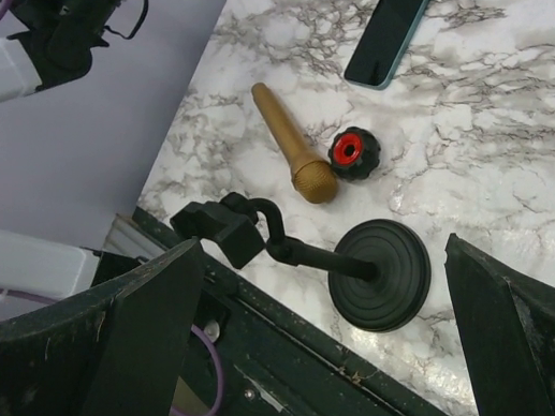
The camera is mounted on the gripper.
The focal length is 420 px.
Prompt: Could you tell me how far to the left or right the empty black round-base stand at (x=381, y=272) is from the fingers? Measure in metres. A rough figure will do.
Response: 0.05m right or so.

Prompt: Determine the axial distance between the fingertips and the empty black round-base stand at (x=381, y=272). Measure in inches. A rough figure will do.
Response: 5in from the fingertips.

